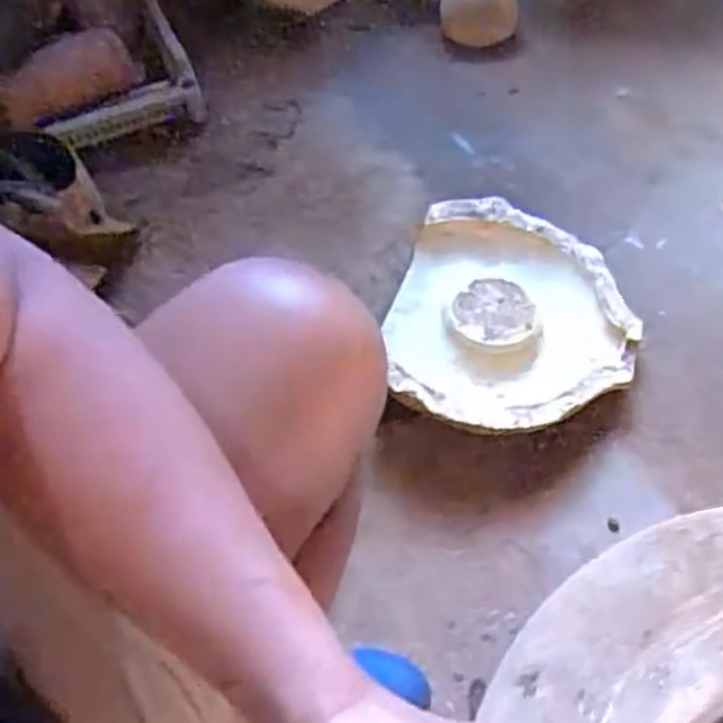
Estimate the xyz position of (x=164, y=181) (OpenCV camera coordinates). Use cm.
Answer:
(-23.4, -22.1, 114.0)

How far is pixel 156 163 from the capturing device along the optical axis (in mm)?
1156

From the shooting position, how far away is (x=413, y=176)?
110.7 centimetres

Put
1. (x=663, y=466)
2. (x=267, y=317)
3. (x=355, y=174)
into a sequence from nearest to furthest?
1. (x=267, y=317)
2. (x=663, y=466)
3. (x=355, y=174)

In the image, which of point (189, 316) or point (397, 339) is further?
point (397, 339)

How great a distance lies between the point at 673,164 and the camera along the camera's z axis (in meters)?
1.00

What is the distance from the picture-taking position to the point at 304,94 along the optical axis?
112.6 centimetres

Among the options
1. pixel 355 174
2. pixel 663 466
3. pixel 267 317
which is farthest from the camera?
pixel 355 174

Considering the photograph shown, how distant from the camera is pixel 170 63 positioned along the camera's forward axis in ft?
3.95

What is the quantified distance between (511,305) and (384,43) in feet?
1.63

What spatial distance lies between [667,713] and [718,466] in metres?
0.42

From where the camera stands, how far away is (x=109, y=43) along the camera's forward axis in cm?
119.3

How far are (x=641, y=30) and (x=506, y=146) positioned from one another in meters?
0.39

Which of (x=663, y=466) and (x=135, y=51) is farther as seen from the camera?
(x=135, y=51)

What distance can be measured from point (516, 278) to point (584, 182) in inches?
7.46

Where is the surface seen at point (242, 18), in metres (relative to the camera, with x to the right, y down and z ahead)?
(-0.149, -0.455, 1.217)

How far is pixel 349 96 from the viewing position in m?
1.12

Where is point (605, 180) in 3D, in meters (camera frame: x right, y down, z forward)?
(0.300, -0.222, 1.033)

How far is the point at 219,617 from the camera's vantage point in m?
0.38

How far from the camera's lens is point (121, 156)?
115.4cm

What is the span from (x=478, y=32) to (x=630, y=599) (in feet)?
2.98

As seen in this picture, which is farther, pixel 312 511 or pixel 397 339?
pixel 397 339

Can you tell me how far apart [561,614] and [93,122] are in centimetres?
88.4
